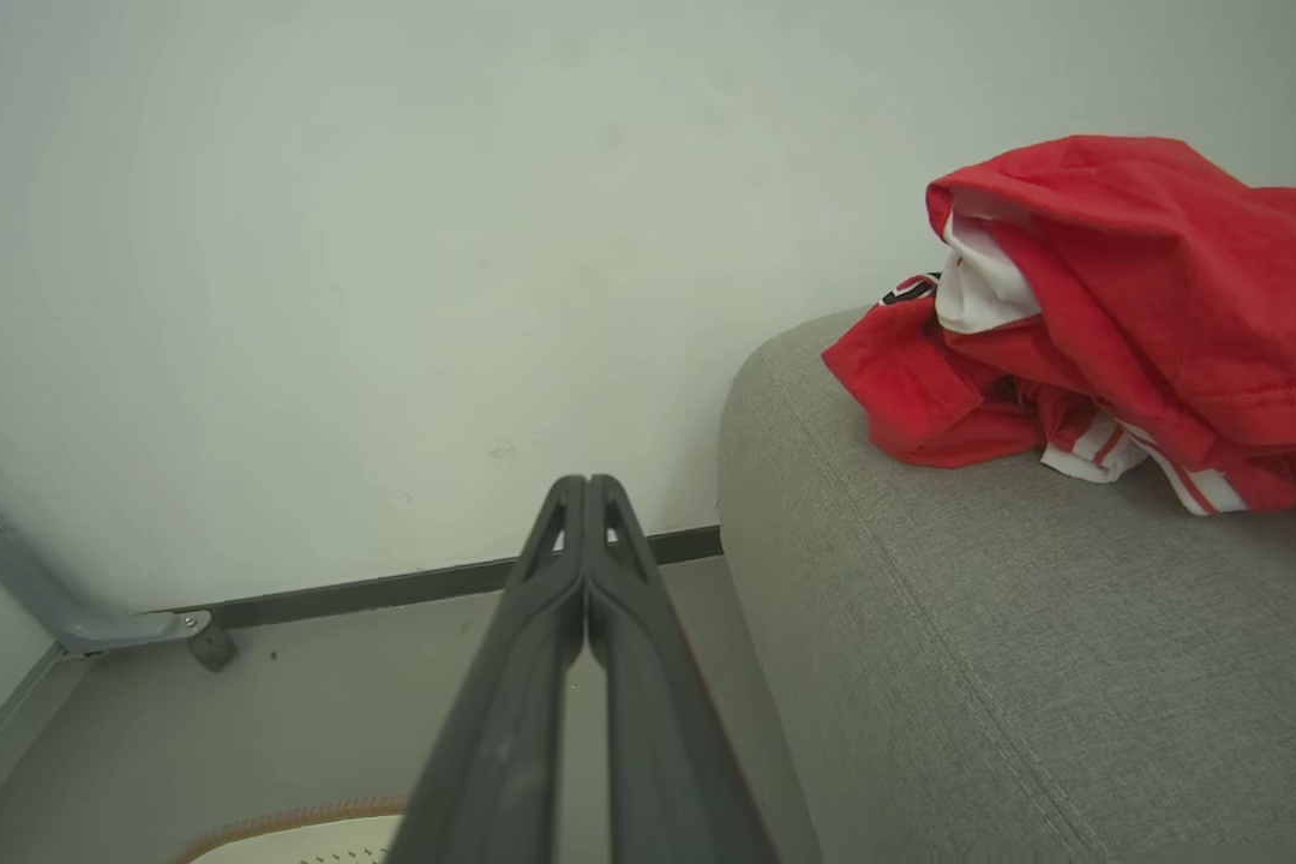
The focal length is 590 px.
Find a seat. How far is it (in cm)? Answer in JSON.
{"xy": [981, 649], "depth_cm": 24.0}
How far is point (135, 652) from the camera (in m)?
0.801
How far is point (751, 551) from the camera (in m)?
0.475
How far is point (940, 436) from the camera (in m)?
0.293
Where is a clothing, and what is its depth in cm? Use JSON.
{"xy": [1137, 313], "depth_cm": 19.9}
